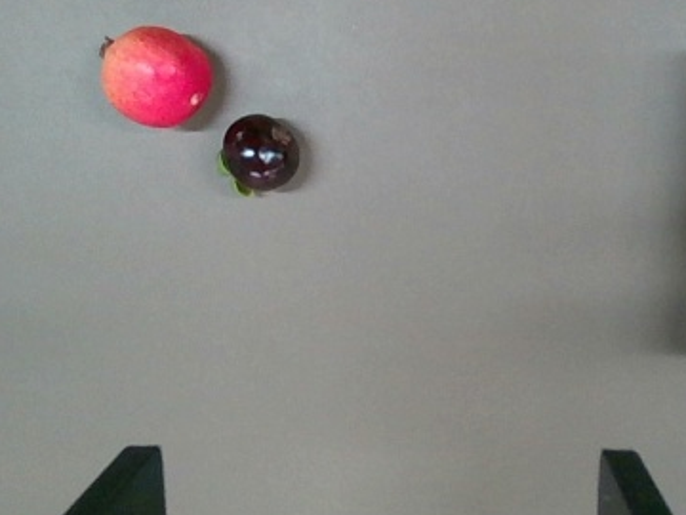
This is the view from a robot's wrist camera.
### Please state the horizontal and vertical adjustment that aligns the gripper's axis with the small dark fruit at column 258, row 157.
The gripper should go 12.0 cm to the left and 6.6 cm up.

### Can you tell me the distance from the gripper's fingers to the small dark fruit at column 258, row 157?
That's about 43.2 cm.

